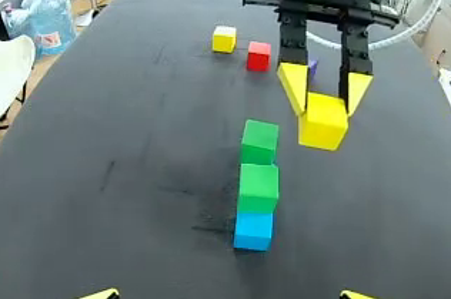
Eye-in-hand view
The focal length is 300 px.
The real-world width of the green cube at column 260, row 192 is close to 2.9 cm.
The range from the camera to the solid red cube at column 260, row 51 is 38.5 cm.
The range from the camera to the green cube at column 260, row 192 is 23.2 cm.
